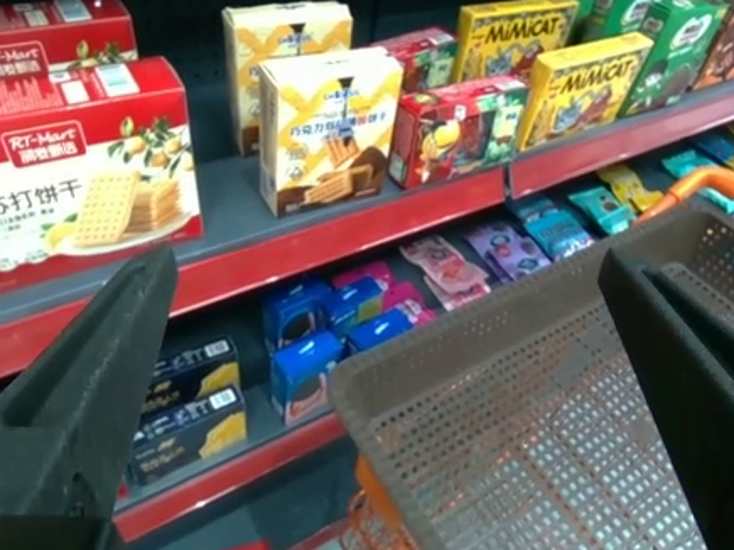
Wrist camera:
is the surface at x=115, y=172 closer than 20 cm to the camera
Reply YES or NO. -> NO.
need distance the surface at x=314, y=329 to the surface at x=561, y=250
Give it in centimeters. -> About 57.3 cm.
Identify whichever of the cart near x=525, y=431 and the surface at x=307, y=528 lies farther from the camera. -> The surface at x=307, y=528.
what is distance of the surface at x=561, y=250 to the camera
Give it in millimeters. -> About 1160 mm.
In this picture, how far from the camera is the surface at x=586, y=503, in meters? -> About 0.533 m.
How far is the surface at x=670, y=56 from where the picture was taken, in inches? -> About 27.8 in.
